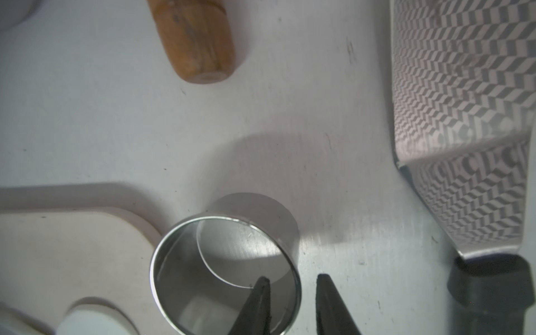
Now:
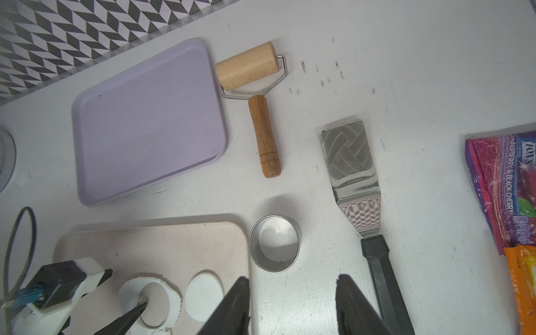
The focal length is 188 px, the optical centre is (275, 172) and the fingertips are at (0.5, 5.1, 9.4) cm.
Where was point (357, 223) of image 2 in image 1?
[448, 218]
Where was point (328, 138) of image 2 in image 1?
out of view
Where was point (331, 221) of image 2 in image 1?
[374, 208]
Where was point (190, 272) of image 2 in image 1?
[60, 301]
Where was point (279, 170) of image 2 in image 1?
[228, 58]
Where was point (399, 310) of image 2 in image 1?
out of view
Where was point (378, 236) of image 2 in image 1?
[513, 262]
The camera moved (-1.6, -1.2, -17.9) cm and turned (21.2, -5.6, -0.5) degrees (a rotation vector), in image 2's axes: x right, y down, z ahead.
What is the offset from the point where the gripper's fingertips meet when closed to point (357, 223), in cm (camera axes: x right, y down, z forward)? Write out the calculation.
In image 1: (448, 218)
Lens distortion: small
Without the rotation = (448, 218) rotated by (-21.2, 5.6, 0.5) degrees = (526, 318)
Shift in x = 526 − 357 = 169 px
Pixels from centre = 526 − 275 = 251 px
Depth = (focal length × move right − pixels from centre × move ahead) ÷ shift = (188 × (-1.6) − 251 × (-17.9)) ÷ 169 = (-300.8 − (-4492.9)) ÷ 169 = 4192.1 ÷ 169 = 24.8 cm
Right of the camera ≈ 10.8 cm
Down from the camera ≈ 6.3 cm
From the fingertips = (right, down, depth) − fingertips = (10.8, 6.3, 24.8) − (0.5, 5.1, 9.4) = (10.3, 1.2, 15.4) cm
Between the fingers? no
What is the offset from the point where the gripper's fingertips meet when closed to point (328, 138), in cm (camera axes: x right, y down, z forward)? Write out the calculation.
In image 1: out of view, so can't triangulate
Estimated depth ≈ 27.0 cm
Right of the camera ≈ 7.7 cm
Down from the camera ≈ -4.5 cm
From the fingertips = (right, down, depth) − fingertips = (7.7, -4.5, 27.0) − (0.5, 5.1, 9.4) = (7.2, -9.6, 17.6) cm
Between the fingers? no
